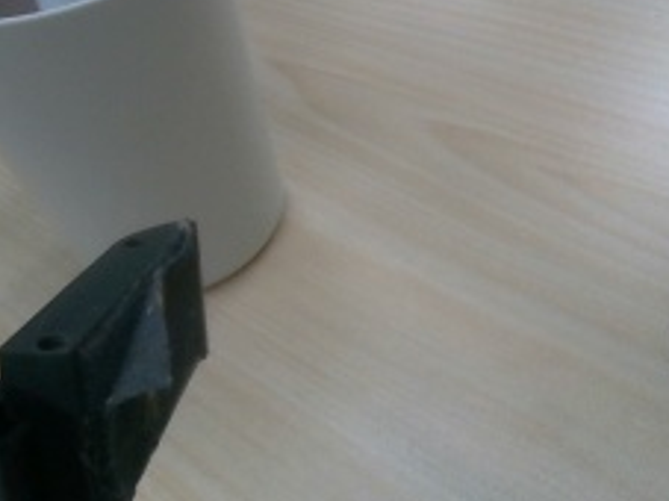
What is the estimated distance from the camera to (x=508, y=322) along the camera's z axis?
17.7cm

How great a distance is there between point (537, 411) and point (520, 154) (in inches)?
3.80

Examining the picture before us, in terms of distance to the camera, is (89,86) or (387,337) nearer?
(89,86)

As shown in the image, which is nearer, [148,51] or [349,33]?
[148,51]

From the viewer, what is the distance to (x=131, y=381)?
0.076m

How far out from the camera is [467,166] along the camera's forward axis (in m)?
0.220

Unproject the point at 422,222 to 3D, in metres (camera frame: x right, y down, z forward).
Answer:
(0.029, -0.009, 0.206)

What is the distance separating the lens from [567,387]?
162 millimetres

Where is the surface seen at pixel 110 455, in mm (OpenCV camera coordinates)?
(-24, 22, 72)

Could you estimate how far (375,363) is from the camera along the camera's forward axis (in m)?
0.176

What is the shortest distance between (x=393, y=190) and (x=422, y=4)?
12.7 centimetres

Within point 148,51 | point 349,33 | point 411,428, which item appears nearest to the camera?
point 148,51

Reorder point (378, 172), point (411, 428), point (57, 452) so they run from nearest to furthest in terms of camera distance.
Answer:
point (57, 452) → point (411, 428) → point (378, 172)

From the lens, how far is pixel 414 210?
0.689ft

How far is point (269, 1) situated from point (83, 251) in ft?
0.615

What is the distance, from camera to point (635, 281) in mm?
178

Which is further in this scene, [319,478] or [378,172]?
[378,172]

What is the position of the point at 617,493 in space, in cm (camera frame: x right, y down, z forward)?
(6.4, 5.5, 14.3)

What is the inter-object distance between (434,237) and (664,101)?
0.107 meters

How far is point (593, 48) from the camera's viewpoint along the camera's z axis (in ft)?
0.832

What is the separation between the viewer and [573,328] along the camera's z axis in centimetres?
17.2

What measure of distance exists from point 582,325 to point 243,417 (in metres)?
0.094

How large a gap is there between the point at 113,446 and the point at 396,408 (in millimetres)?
104
